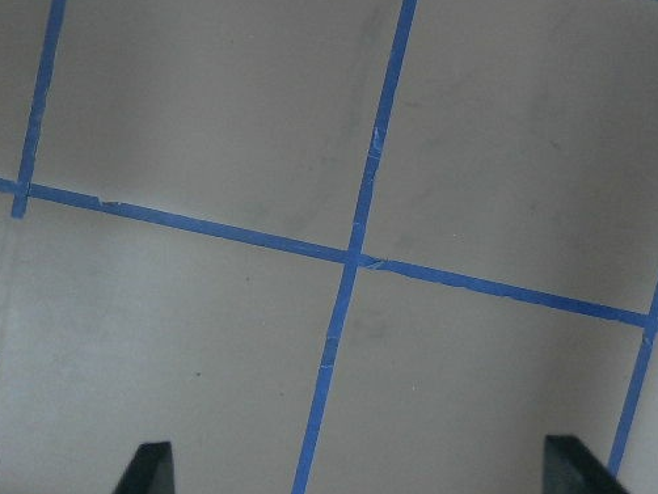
If I drew a straight line from the spot at pixel (167,287) to the spot at pixel (517,28), how long would it be? In m, please. Leave out the unit.
0.320

For this image, determine the depth of the spot at pixel (88,406). In m, please. Leave out the unit.
0.454

Could you estimate how far the spot at pixel (206,320) is from the camera? In m, please. Leave out the unit.
0.453

Estimate how far from the lens the spot at pixel (523,402) is. In m, please. Leave out the unit.
0.476

Distance from camera to the spot at pixel (116,248): does it exceed 0.2 meters?
Yes.

